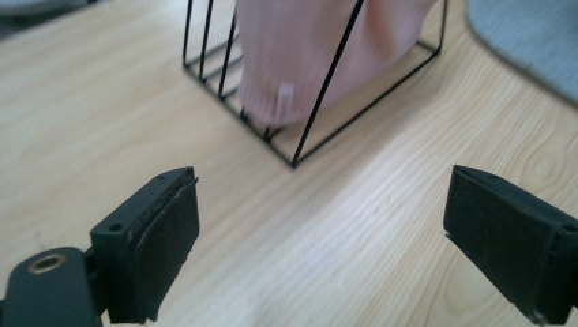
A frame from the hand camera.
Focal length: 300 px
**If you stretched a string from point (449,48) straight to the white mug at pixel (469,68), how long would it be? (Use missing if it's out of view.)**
missing

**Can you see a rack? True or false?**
true

